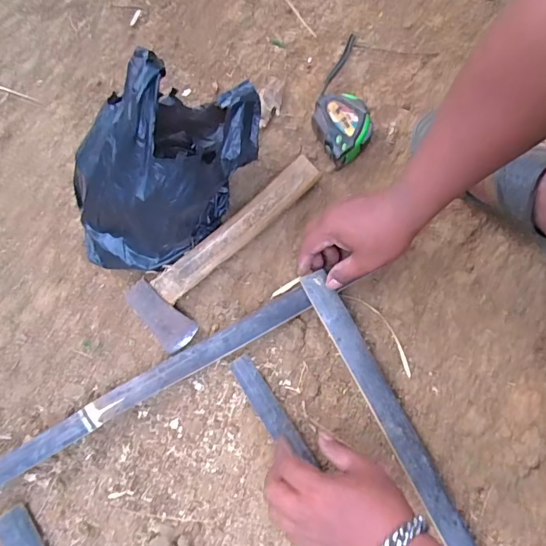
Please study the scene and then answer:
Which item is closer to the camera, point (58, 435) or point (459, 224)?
point (58, 435)

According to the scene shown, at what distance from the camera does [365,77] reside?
1.919 ft

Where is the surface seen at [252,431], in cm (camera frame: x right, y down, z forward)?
(-2.3, 17.7, 49.1)

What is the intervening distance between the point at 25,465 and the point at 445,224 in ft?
1.778

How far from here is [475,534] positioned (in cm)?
47.3

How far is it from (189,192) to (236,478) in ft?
1.020

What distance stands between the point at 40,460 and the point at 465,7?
0.775m

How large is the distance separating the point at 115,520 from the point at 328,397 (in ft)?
0.865

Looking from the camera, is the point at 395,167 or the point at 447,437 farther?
the point at 395,167

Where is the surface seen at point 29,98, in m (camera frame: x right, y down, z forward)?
(-0.325, -0.234, 0.588)

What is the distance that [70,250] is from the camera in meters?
0.542

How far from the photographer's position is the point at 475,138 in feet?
1.114

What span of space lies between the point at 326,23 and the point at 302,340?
432 millimetres

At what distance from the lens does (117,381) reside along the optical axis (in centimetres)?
50.0

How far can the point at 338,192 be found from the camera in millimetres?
550

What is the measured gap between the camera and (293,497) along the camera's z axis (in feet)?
1.290

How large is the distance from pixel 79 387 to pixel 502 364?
1.579 ft

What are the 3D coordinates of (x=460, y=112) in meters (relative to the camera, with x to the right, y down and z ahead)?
(0.143, -0.122, 0.335)

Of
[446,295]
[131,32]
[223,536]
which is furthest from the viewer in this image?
[131,32]

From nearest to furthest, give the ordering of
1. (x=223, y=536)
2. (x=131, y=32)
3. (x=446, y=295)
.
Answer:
1. (x=223, y=536)
2. (x=446, y=295)
3. (x=131, y=32)

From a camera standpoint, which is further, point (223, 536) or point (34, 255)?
point (34, 255)

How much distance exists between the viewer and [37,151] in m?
0.573

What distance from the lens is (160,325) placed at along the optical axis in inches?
19.81
